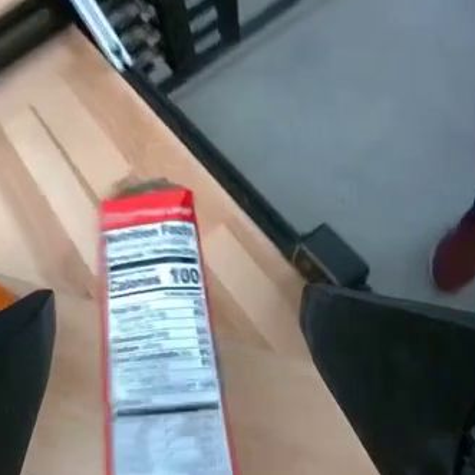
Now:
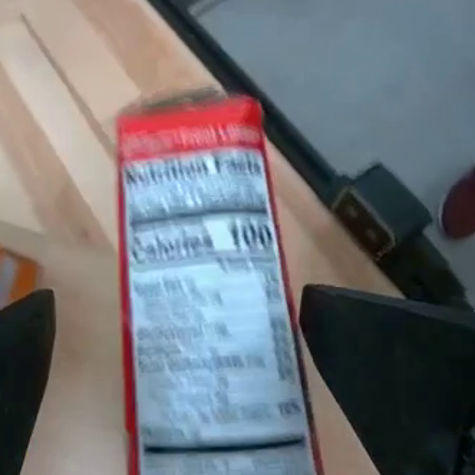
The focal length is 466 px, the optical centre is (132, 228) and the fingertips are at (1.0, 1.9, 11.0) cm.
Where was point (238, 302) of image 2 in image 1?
[176, 319]
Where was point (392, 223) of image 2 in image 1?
[336, 273]
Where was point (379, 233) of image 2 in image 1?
[327, 280]
